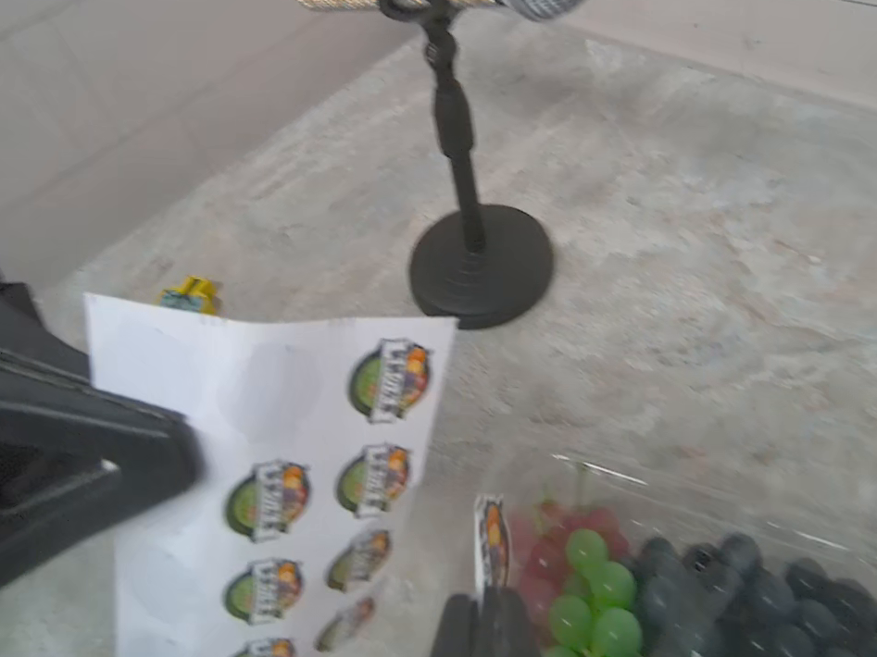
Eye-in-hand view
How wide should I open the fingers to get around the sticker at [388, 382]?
2.0 centimetres.
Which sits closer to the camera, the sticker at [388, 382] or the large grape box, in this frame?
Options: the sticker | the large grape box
the sticker
